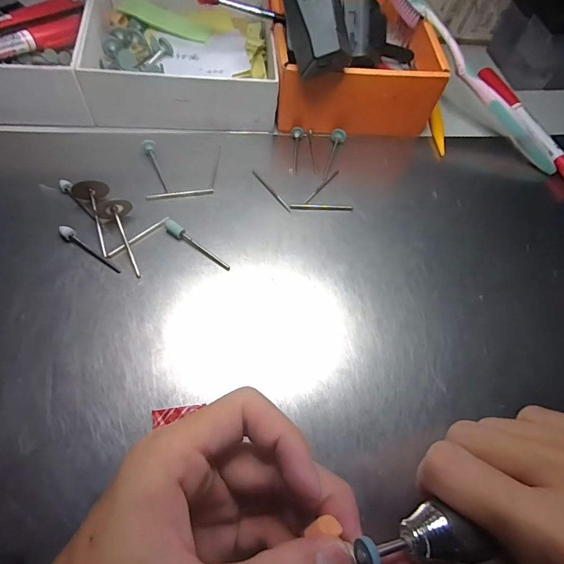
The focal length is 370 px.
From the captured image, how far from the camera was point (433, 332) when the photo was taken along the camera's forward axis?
1.261ft

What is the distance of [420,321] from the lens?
383mm

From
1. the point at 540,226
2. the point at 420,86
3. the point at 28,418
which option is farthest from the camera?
the point at 540,226

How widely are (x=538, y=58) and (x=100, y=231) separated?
0.385m

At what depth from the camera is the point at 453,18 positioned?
0.364 m

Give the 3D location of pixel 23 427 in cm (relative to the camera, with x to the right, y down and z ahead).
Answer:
(-12.4, 7.0, 17.5)

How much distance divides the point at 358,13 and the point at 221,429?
0.271 metres

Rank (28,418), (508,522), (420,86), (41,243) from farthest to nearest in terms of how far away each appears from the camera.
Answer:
(420,86) → (41,243) → (28,418) → (508,522)

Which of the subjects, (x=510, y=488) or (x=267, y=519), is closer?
(x=510, y=488)

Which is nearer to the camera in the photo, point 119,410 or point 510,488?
point 510,488

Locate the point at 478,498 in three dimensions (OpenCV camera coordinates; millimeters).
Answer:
(65, 72, 120)

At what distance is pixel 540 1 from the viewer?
12.85 inches

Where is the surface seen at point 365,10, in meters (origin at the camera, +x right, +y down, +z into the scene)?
(0.055, -0.177, 0.257)

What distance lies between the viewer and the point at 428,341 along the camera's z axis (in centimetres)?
38.3

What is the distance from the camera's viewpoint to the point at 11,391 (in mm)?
181

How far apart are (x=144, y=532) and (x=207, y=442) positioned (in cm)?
3.1

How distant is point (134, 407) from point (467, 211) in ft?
1.057

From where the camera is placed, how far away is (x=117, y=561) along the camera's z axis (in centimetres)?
10.6

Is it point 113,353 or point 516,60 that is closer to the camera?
point 113,353

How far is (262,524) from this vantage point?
0.147 meters

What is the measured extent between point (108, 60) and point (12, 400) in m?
0.249

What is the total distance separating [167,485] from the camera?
0.381 ft

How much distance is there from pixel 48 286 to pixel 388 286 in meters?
0.300
